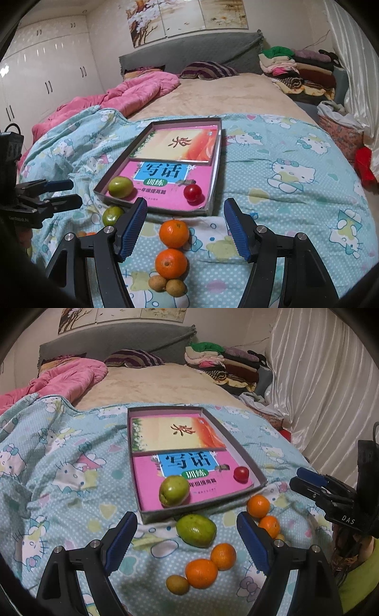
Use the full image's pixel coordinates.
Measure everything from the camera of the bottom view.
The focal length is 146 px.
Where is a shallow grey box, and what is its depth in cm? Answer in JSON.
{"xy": [239, 448], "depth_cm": 30.7}
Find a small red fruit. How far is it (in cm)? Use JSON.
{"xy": [241, 473], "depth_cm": 25.4}
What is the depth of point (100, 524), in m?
0.15
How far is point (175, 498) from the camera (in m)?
0.18
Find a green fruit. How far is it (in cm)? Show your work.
Position in the image: (174, 490)
Edge pixels: (159, 491), (189, 491)
Apparent span = 189 - 159 = 30 px
Physical span: about 4.1 cm
Depth = focal length * physical span / apparent span = 146 * 4.1 / 30 = 20.0 cm
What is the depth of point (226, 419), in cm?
45.4
